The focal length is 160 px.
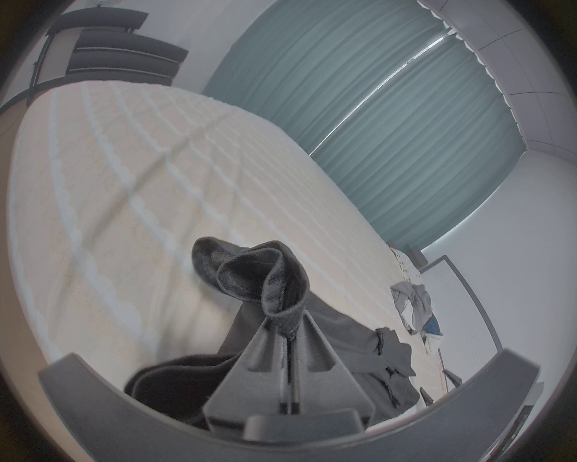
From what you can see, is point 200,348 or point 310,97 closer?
point 200,348

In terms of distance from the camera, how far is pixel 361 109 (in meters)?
1.151

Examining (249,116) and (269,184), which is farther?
(249,116)

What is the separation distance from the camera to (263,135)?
625 mm

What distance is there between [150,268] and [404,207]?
1922 mm

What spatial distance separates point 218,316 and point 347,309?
0.246 m

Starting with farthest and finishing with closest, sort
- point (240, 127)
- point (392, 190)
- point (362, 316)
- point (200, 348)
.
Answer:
1. point (392, 190)
2. point (240, 127)
3. point (362, 316)
4. point (200, 348)

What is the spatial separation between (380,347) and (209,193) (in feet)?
1.395

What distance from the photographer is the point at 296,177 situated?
1.794 ft

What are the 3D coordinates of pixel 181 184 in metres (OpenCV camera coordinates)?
(-0.142, -0.062, 0.180)

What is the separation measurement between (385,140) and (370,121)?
0.229 m

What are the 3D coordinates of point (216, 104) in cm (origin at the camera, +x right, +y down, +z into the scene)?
(-27.7, -49.4, 47.7)

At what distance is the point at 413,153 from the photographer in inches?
45.75

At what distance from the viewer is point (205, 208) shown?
191mm

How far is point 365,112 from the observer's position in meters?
1.150

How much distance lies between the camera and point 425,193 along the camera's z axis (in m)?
1.274

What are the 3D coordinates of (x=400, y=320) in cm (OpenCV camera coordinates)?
(42.6, 34.0, 45.9)

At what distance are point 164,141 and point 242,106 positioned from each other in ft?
5.856

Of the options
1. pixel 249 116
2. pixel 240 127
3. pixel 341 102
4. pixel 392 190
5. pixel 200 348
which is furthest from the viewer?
pixel 392 190

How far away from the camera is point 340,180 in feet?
4.978

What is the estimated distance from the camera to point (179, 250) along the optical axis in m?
0.138

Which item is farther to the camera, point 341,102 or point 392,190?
point 392,190

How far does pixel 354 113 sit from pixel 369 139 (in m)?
0.292
